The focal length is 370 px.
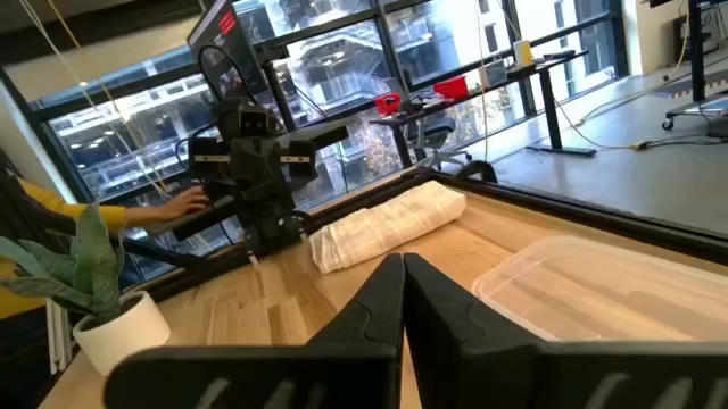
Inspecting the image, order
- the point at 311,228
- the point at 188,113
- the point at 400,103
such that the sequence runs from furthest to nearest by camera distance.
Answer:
the point at 188,113 > the point at 400,103 > the point at 311,228

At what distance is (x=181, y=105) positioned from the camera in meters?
3.09

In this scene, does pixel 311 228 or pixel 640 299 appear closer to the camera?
pixel 640 299

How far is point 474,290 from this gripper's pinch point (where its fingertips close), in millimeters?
341

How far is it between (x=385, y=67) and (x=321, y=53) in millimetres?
618

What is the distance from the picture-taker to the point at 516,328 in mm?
64

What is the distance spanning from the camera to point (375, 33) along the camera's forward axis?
11.336 ft

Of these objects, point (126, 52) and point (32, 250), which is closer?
point (32, 250)

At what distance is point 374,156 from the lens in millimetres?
3522

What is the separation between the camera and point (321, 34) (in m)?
3.32

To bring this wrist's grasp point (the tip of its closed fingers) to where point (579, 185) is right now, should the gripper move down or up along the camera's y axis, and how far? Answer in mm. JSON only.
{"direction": "up", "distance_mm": 167}

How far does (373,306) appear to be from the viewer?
0.234ft

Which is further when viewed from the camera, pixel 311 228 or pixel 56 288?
pixel 311 228

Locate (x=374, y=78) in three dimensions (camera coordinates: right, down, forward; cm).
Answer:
(4.8, -122.1, 353.2)

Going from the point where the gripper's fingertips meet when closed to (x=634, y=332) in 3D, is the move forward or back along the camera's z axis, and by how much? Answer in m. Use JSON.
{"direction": "forward", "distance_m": 0.188}

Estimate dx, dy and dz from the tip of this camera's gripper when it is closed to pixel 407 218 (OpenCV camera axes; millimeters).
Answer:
(53, 2, 512)

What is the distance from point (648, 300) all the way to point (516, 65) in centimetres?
292.0

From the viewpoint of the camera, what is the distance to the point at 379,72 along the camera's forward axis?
11.595 ft

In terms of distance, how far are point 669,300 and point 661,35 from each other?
531.0 cm

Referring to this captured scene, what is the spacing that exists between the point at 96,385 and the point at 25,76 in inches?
134.91

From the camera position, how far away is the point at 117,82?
9.632 ft

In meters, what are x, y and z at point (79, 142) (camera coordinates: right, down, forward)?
(-2.368, -0.520, 2.972)

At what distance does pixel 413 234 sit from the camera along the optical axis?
1.965ft

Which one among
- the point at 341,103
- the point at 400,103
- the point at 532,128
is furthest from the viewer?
the point at 532,128

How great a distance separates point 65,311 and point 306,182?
1.467 feet

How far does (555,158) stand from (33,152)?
4294 millimetres

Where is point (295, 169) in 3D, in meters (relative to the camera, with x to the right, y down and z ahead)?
(-0.124, -0.061, 0.617)
